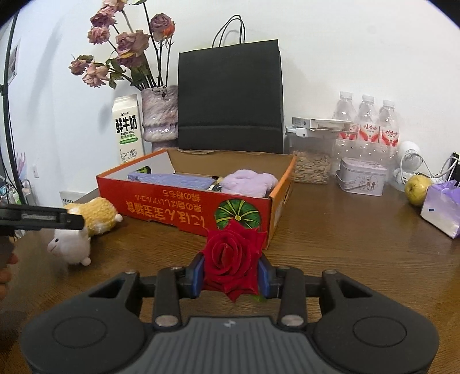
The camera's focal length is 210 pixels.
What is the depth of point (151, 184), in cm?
28.2
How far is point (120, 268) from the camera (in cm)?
23.0
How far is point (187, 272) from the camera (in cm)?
10.2
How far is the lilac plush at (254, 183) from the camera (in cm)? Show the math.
Actual size ~ 6.2 cm
Opposite edges: (223, 179), (274, 186)
Size in pixels = sqrt((274 - 223)**2 + (186 - 179)**2) = 51 px
Distance = focal length * actual size / size in pixels = 210 * 6.2 / 51 = 25.5 cm
